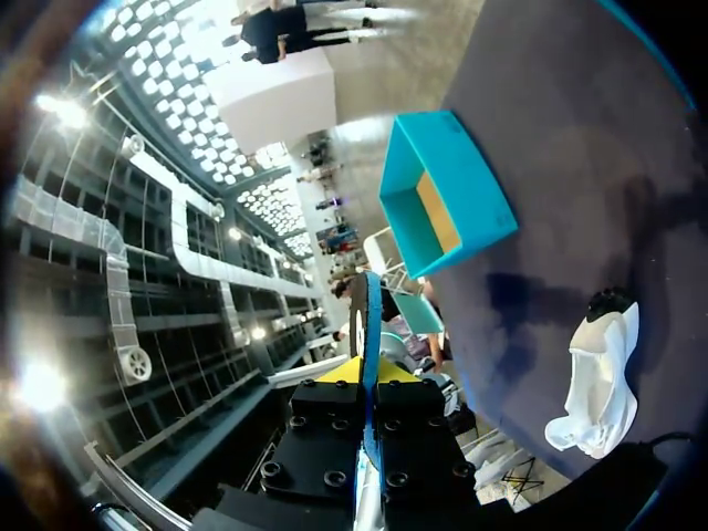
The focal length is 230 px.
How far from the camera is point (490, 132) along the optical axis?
0.333 m

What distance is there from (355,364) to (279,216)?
27.167 ft

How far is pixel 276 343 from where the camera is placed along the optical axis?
7402 millimetres

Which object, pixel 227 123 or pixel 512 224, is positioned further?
pixel 227 123

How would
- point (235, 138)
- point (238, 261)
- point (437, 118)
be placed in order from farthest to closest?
1. point (238, 261)
2. point (235, 138)
3. point (437, 118)

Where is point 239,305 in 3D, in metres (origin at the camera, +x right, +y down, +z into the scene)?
(-4.073, 1.066, 6.461)

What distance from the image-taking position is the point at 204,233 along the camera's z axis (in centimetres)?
559.1

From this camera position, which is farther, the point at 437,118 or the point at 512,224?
the point at 437,118

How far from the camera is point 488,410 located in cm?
68.6

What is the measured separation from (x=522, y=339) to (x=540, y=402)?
17.6 cm

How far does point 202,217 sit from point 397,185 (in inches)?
283.65

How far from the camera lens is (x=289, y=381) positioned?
6434 mm

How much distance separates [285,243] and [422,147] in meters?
8.074

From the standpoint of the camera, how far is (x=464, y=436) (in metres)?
2.633

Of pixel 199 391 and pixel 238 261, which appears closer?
pixel 199 391

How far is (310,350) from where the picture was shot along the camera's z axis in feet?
25.952

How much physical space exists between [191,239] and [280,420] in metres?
6.101

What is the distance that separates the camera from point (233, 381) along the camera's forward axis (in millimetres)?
5224

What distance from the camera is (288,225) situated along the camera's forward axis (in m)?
7.685

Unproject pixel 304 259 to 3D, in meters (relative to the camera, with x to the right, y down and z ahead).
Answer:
(-2.270, -0.440, 7.981)

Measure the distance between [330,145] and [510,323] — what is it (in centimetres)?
741.2

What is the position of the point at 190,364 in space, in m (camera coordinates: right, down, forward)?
(-4.178, 2.168, 3.949)

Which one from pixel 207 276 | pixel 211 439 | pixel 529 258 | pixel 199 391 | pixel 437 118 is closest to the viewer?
pixel 529 258
